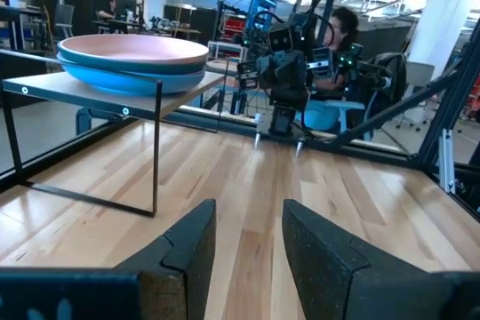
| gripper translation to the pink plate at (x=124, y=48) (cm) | 17.0 left, 7.0 up, 38.1 forward |
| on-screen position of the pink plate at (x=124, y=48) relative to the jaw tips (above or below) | above |
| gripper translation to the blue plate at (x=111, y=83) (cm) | 14.2 left, 2.9 up, 24.1 forward |
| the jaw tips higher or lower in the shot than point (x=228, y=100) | lower |
